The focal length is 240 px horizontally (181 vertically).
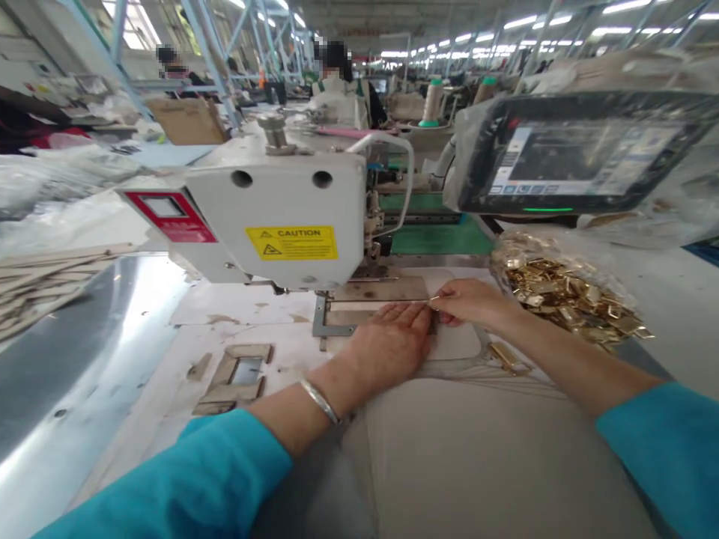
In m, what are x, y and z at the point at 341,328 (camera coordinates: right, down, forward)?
(-0.023, 0.104, 0.313)

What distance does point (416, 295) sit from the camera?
0.36 m

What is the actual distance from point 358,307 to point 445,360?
0.14m

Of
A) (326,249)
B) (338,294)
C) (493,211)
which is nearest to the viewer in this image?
(326,249)

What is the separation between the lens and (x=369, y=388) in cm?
21.7

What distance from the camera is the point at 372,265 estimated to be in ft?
1.34

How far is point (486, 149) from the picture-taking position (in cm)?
23.9

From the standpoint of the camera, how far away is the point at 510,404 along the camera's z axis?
232 mm

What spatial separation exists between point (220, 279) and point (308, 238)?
118 millimetres

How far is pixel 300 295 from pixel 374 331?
5.94 inches

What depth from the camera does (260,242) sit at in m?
0.18

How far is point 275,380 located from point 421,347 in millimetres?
170

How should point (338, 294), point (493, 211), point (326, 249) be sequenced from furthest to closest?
point (338, 294) > point (493, 211) > point (326, 249)

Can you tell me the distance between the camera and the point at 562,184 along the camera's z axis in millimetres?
270

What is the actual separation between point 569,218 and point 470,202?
20.31 inches

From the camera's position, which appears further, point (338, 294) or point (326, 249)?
point (338, 294)

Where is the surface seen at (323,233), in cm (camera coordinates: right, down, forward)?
(-2.6, -3.4, 17.4)

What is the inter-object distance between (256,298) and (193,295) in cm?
9.6

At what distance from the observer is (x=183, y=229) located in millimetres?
176

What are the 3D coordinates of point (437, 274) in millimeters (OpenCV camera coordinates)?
(133, 12, 406)

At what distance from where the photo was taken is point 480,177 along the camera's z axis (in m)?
0.26

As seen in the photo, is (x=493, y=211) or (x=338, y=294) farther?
(x=338, y=294)
